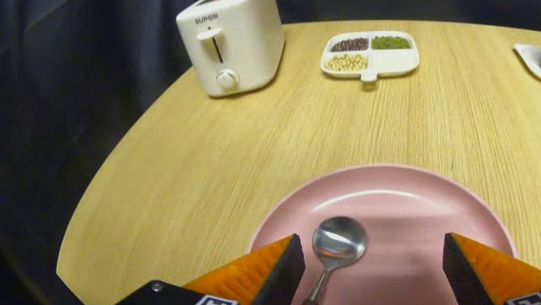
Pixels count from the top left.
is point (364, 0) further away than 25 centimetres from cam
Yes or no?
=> Yes
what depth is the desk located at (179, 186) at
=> 34.8 centimetres, roughly.
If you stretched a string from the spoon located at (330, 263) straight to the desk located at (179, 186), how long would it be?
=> Close to 22.2 centimetres.
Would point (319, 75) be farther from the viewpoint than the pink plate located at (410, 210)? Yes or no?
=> Yes
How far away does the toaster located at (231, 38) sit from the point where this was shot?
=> Roughly 37.7 centimetres.
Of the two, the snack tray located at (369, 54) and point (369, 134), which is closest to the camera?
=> point (369, 134)
